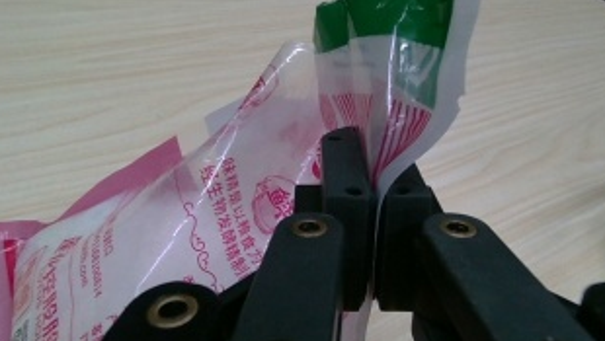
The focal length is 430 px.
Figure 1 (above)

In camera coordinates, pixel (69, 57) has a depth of 0.280 m.
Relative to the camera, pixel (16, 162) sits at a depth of 0.222 m.
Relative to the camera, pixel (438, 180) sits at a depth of 0.261 m.
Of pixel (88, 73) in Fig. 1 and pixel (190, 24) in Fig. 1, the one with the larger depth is pixel (190, 24) in Fig. 1.
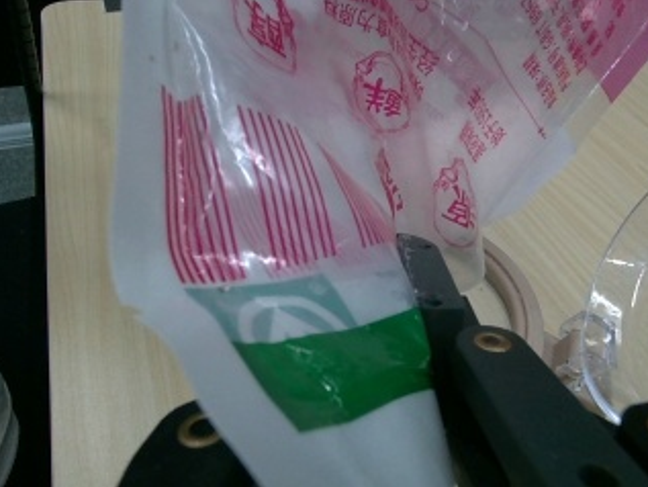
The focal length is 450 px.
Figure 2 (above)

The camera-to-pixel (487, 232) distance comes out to 0.292 m.
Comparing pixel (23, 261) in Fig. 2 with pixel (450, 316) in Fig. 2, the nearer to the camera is pixel (450, 316) in Fig. 2.
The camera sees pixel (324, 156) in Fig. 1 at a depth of 0.097 m.
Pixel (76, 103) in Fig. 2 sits 0.359 m from the camera.
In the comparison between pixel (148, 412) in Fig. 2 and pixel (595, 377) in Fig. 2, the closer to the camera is pixel (595, 377) in Fig. 2.
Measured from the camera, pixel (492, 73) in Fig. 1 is 0.354 m away.
